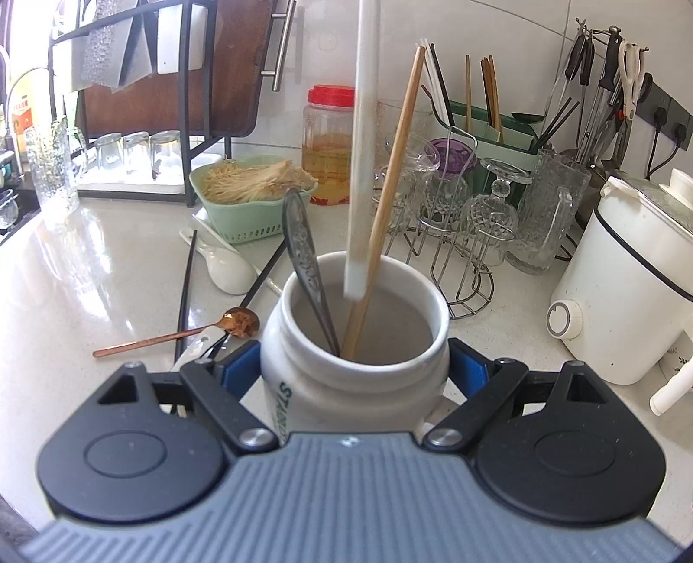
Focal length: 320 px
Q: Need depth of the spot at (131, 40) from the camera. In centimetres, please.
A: Approximately 27.5 centimeters.
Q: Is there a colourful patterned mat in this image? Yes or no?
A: No.
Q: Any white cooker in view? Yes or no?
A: Yes.
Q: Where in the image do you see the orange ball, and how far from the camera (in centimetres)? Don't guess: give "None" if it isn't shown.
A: None
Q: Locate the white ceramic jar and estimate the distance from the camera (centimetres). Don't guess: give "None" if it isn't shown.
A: (352, 368), 8.5 centimeters
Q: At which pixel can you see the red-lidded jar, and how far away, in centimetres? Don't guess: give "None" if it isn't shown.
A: (329, 143), 41.8 centimeters
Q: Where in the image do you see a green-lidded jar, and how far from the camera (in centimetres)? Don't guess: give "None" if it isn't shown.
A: None
